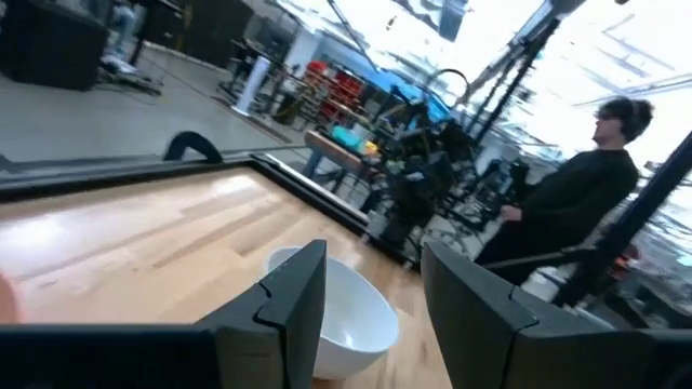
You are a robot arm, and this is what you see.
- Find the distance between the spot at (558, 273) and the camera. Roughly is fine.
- 0.7 meters
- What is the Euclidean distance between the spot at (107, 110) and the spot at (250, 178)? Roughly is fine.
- 2.8 meters
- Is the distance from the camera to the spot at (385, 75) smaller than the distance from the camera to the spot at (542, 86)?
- no
